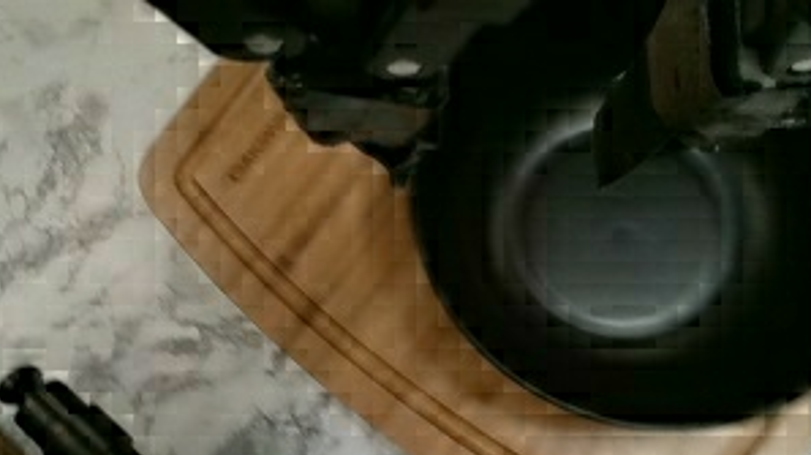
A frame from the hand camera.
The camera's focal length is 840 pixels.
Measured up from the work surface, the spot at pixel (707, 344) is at 1 inch.
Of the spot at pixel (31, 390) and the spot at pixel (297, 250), the spot at pixel (31, 390) is higher.
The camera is 15 inches above the work surface.
